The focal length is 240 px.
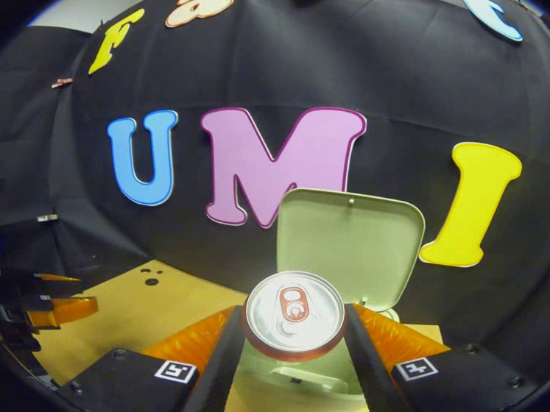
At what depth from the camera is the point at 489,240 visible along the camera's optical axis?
330 millimetres

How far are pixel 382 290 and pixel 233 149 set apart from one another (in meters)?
0.42

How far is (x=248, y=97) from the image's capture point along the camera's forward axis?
43.4 centimetres

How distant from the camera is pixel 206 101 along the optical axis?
470 mm

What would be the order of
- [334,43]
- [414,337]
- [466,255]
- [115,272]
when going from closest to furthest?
[414,337] → [334,43] → [466,255] → [115,272]

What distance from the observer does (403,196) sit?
1.277 ft

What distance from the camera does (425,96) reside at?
11.93 inches

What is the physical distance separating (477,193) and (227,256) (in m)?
0.64

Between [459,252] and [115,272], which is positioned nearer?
[459,252]

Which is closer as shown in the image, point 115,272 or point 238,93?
point 238,93

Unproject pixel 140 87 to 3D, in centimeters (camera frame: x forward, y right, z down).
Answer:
(51.1, -39.1, -38.2)

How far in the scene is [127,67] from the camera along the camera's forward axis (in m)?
0.47

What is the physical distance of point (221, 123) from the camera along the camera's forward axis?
1.556ft

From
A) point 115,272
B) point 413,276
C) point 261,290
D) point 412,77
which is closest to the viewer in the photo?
point 261,290

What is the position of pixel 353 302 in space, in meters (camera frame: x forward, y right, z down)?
(0.316, 0.116, 0.166)

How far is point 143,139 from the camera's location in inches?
22.21

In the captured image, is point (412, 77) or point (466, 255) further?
point (466, 255)

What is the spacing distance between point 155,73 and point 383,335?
0.74 meters

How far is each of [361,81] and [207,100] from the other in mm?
329

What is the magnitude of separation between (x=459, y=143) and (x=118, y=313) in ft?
3.31

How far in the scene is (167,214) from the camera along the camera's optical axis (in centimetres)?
66.6

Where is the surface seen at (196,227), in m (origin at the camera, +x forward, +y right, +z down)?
(0.643, -0.222, 0.069)

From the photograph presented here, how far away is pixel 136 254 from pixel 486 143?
1.24 meters
